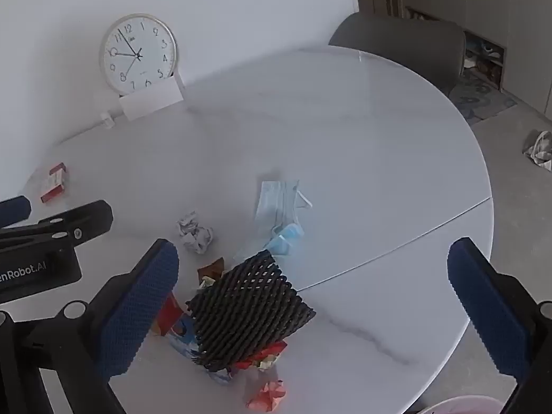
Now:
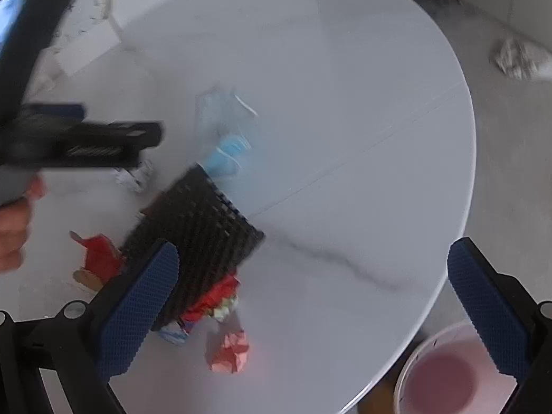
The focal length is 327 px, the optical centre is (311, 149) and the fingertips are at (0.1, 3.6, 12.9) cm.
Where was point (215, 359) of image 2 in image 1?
[252, 400]
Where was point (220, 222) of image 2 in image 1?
[277, 294]
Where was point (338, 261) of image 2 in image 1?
[364, 336]
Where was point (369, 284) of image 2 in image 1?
[386, 357]
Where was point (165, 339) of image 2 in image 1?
[213, 379]
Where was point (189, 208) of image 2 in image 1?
[255, 284]
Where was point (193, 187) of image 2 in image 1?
[261, 268]
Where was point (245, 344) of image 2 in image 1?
[282, 391]
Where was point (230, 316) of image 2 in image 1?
[271, 368]
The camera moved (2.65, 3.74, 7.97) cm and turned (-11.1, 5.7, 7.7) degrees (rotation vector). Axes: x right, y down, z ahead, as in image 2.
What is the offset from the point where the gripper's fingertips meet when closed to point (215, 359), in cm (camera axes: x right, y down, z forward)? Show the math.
In image 1: (252, 400)
Lens distortion: too large to triangulate
Depth by eye ≈ 24.7 cm
Right of the camera ≈ -8.9 cm
Down from the camera ≈ 19.3 cm
From the fingertips = (right, down, depth) - fingertips = (-8.9, 19.3, 24.7) - (0.1, 3.6, 12.9) = (-9.0, 15.7, 11.8) cm
Would closing now pinch that exact spot? no
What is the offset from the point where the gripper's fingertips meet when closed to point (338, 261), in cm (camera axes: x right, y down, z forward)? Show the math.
In image 1: (364, 336)
Lens distortion: too large to triangulate
Depth by eye ≈ 30.4 cm
Right of the camera ≈ 2.5 cm
Down from the camera ≈ 10.8 cm
From the fingertips = (right, down, depth) - fingertips = (2.5, 10.8, 30.4) - (0.1, 3.6, 12.9) = (2.4, 7.2, 17.5) cm
Would closing now pinch that exact spot? no
